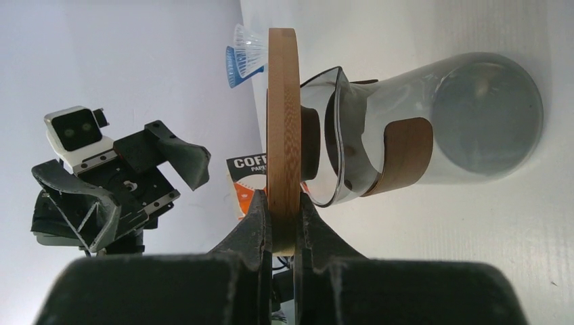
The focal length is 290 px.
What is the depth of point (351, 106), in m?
0.140
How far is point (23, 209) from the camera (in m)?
0.732
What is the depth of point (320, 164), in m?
0.149
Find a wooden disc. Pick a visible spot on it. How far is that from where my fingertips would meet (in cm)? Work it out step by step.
Where the fingertips would meet: pixel (286, 195), depth ≈ 14.9 cm
Wooden disc: pixel (283, 91), depth ≈ 11.3 cm
Forward = object depth - fingertip depth = 11.3 - 14.9 = -3.6 cm
Right of the fingertips ≈ -0.1 cm
Down from the fingertips ≈ -4.4 cm
Total distance = √(forward² + right² + down²) = √((-3.6)² + (-0.1)² + (-4.4)²) = 5.7 cm
